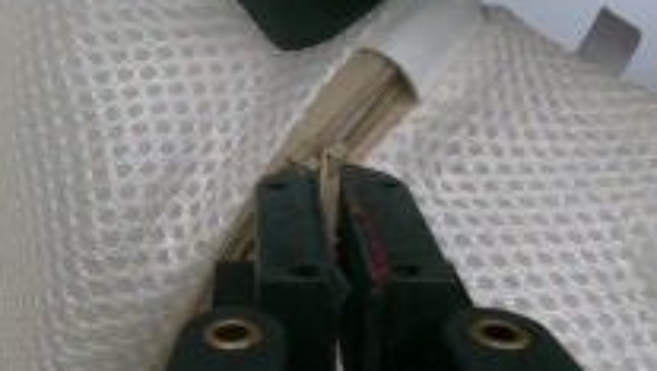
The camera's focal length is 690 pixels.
**Give me the range from the camera to the point at 176,153.**
0.141 metres.

**Looking at this photo, what's the depth of the point at 230,150?**
0.140 metres.

**From where this photo was taken, how far away is the point at 512,172?**
0.147 metres.

**From this vantage point, how far off is the point at 318,112?**
0.143 metres.

**What's the distance to the point at 496,248 from the camera position?**
0.131 metres.

**How far is the point at 458,302 away from the point at 512,172?**
0.075 metres.

**Tell me the distance from the viewpoint to the point at 458,302.**
0.078 metres.

**How much distance separates the camera from the point at 236,353?**
0.068 metres.

